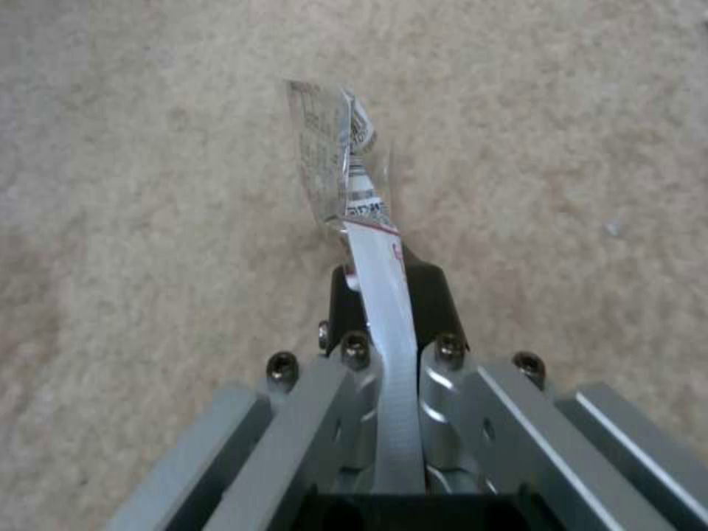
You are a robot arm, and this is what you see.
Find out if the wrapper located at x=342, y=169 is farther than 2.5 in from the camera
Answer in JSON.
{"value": true}
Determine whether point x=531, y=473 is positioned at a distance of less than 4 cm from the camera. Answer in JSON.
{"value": false}
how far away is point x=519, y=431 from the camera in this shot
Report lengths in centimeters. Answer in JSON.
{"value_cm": 6.6}
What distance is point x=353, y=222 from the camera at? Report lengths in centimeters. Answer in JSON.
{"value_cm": 12.0}
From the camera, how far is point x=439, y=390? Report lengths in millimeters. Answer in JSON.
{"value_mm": 89}
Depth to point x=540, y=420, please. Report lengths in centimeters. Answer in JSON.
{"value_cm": 6.5}
